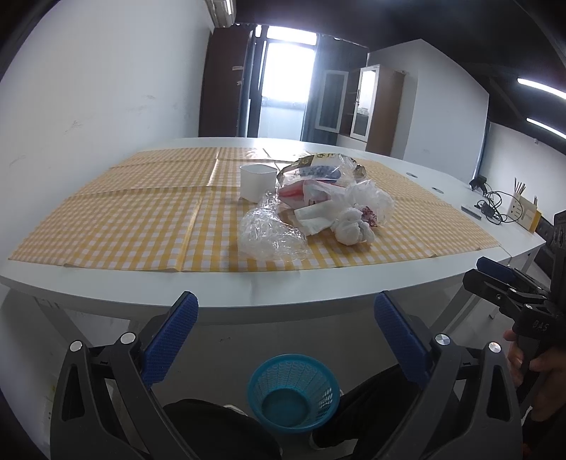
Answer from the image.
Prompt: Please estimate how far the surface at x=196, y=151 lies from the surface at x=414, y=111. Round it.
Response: It comes to 2.5 m.

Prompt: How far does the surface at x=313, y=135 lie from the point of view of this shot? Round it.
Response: Roughly 3.3 m from the viewpoint.

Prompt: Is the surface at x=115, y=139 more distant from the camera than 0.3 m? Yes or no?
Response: yes

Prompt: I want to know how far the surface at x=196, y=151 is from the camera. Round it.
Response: It's 0.8 m away.

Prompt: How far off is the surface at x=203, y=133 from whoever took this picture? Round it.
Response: The surface at x=203, y=133 sits about 2.2 m away.

